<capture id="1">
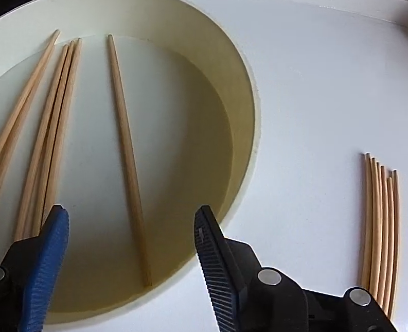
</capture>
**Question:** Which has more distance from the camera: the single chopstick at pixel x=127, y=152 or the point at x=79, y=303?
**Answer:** single chopstick at pixel x=127, y=152

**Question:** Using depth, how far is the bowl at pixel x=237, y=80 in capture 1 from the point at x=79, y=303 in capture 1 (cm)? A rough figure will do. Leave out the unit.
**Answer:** 18

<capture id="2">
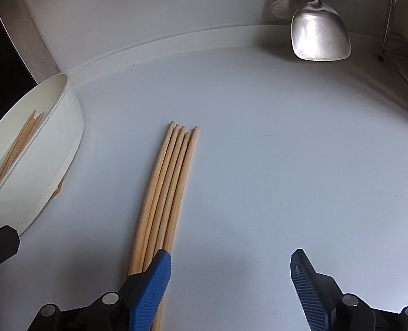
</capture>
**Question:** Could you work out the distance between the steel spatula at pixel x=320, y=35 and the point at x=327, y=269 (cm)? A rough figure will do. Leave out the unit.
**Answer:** 30

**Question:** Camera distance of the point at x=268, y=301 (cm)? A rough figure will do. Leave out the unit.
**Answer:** 13

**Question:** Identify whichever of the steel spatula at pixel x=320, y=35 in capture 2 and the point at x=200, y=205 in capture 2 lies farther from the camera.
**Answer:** steel spatula at pixel x=320, y=35 in capture 2

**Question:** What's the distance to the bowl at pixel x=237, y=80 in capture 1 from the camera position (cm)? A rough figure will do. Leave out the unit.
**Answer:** 21

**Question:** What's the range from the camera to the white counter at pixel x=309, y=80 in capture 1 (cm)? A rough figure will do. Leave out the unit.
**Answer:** 30

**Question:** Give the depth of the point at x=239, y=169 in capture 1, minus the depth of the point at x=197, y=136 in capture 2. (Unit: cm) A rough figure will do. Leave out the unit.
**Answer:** -3

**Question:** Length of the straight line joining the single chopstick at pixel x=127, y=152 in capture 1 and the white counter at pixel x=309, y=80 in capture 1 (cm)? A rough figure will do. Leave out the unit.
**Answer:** 19

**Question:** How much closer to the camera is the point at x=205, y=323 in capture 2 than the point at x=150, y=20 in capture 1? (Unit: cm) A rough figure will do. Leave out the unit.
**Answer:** 14

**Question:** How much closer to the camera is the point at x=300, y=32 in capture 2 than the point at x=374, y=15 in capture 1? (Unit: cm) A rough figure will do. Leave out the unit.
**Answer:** 9

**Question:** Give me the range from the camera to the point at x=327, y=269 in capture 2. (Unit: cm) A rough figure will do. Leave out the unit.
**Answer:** 13

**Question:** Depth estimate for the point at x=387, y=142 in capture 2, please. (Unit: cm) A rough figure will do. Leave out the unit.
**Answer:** 18

